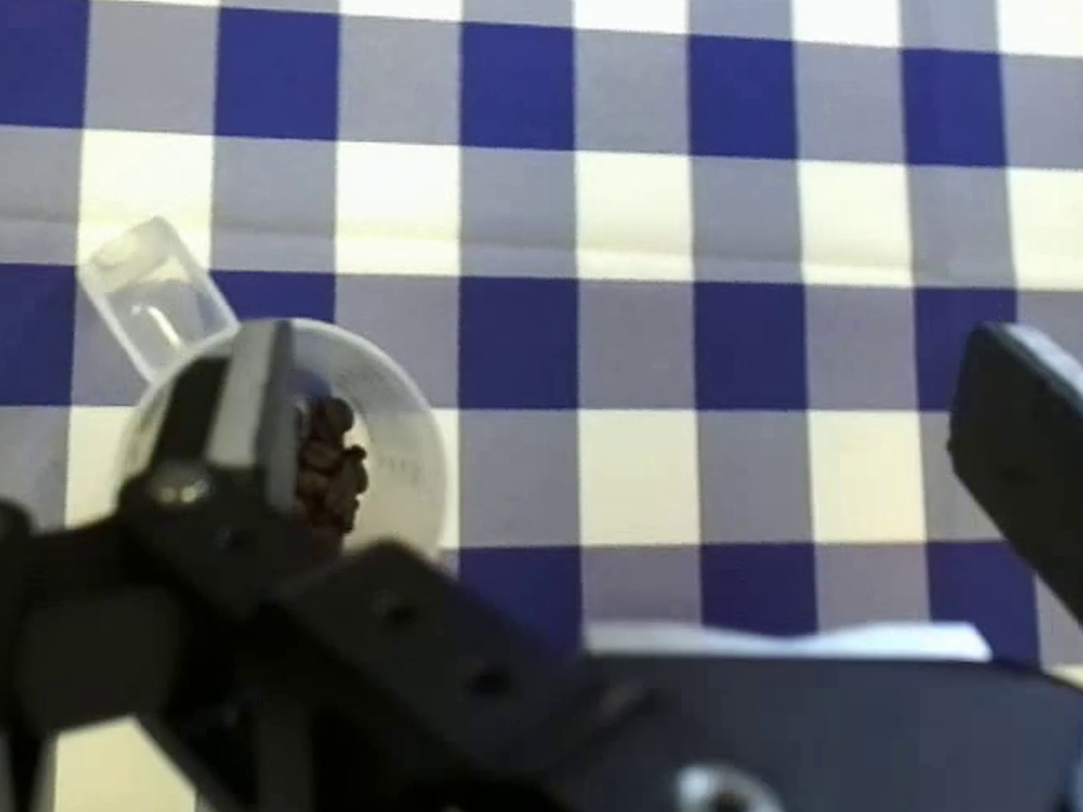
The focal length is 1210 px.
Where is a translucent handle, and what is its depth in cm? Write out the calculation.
Location: (146, 281)
Edge pixels: (109, 326), (200, 266)
Apparent size = sqrt((200 - 109)^2 + (326 - 266)^2) = 109 px
True size ≈ 3.4 cm
Distance = focal length * true size / apparent size = 1210 * 3.4 / 109 = 37.7 cm
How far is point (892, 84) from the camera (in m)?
0.43
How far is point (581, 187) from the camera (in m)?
0.41
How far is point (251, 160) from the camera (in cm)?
39.7
